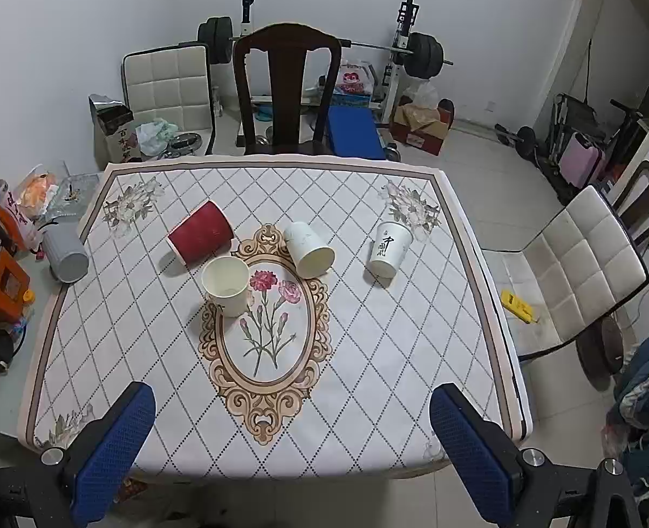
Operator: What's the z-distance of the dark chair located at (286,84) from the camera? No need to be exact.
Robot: About 1209 millimeters
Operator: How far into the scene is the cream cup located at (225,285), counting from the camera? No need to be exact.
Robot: About 490 millimeters
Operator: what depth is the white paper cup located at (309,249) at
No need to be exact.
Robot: About 553 millimeters
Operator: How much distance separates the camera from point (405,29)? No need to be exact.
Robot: About 1725 millimeters
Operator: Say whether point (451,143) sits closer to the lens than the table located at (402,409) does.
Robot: No
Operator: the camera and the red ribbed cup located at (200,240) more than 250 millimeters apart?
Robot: Yes
